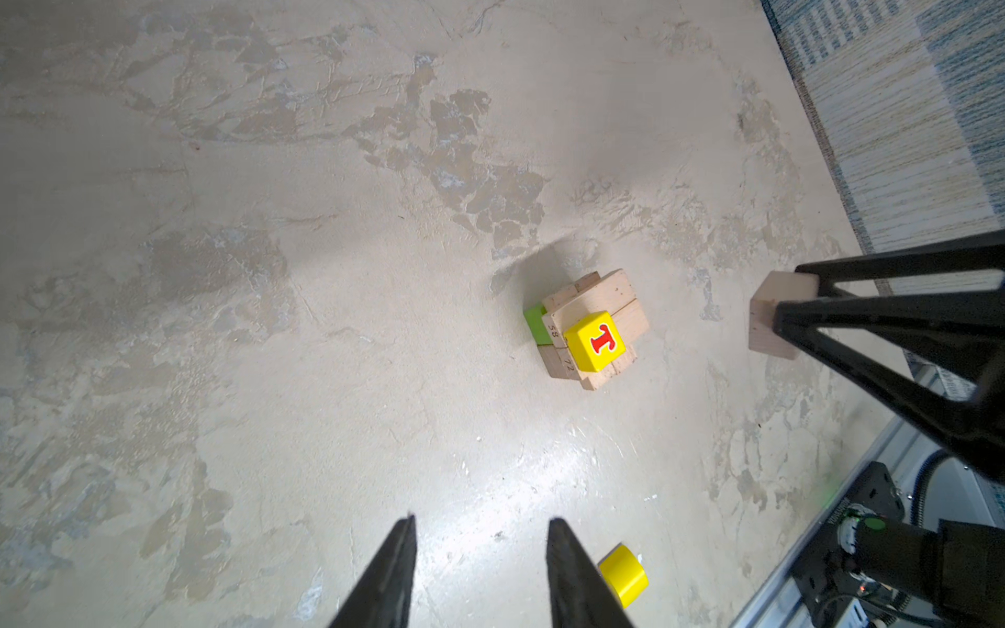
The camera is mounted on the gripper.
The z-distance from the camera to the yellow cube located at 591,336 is 23cm.
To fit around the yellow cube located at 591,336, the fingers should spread 3cm.
